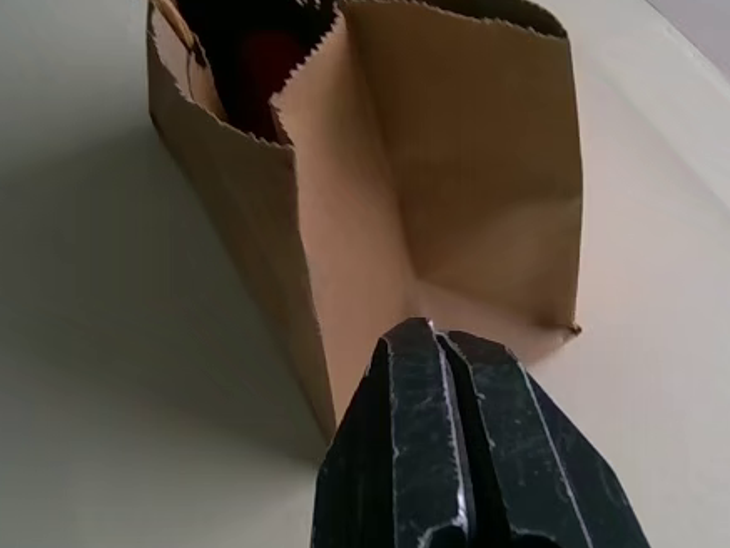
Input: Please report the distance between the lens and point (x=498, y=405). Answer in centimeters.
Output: approx. 6.8 cm
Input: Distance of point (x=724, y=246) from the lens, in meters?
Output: approx. 0.235 m
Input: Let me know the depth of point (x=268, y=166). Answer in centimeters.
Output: approx. 13.9 cm
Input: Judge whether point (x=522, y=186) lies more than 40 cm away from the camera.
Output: no
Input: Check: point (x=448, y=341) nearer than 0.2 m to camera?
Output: yes
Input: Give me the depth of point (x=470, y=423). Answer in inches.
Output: approx. 2.7 in
